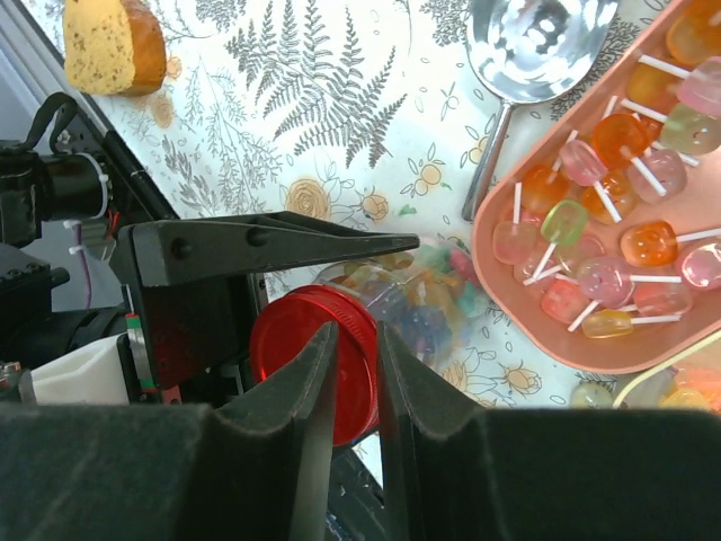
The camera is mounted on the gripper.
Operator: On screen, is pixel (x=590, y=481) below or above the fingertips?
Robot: below
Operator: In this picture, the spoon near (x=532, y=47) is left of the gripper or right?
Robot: right
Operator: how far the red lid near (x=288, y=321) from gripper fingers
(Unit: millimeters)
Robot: 36
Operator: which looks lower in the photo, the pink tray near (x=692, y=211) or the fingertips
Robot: the fingertips
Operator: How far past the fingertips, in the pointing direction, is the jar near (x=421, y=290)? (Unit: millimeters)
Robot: 47
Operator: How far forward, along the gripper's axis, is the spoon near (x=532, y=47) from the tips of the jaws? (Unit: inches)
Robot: 5.3
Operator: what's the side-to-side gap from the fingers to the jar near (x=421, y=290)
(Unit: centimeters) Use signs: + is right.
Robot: 3.0
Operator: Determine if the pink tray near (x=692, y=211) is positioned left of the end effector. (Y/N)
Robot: N
